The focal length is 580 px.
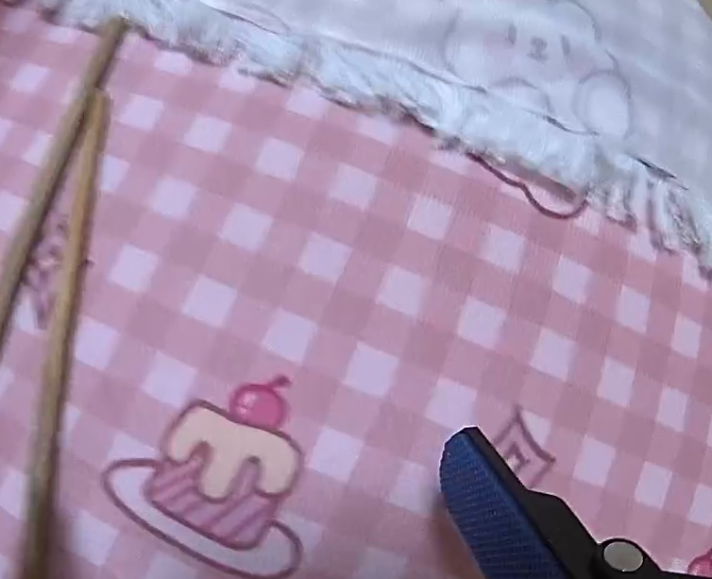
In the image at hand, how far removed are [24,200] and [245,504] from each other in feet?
0.368

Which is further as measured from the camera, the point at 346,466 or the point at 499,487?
the point at 346,466

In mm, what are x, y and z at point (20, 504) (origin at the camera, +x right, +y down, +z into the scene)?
(-86, 60, 129)

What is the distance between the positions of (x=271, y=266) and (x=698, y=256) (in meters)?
0.145

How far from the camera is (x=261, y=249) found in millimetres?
160

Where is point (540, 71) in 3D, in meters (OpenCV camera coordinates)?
(0.068, -0.074, 0.189)

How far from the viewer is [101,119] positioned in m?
0.166

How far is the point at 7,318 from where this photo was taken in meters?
0.144

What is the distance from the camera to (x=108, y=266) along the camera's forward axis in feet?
0.503

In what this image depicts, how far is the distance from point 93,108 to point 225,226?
61mm

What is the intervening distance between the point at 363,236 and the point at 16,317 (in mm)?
102

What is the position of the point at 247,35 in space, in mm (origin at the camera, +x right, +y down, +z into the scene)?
(-33, -84, 179)

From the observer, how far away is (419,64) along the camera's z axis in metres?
0.183

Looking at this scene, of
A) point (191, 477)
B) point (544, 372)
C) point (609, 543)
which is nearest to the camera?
point (609, 543)

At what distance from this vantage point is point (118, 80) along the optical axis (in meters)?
0.172

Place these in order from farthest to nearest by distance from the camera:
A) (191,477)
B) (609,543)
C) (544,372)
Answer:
(544,372) > (191,477) > (609,543)

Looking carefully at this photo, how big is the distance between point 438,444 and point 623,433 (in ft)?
0.193

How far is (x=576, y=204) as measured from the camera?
0.583 feet

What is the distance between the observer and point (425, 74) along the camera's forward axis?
7.12 inches

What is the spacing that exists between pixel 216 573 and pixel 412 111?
5.65 inches

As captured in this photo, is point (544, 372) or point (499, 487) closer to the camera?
point (499, 487)

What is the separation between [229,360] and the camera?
150 millimetres

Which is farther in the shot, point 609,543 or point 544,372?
point 544,372
